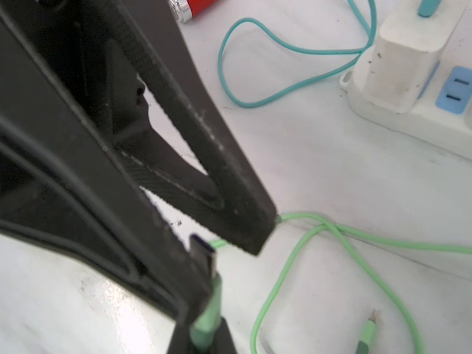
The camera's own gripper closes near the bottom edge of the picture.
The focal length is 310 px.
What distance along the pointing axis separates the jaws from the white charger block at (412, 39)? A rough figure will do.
roughly 11 cm

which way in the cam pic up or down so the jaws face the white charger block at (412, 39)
up

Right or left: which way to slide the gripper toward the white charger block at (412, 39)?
right

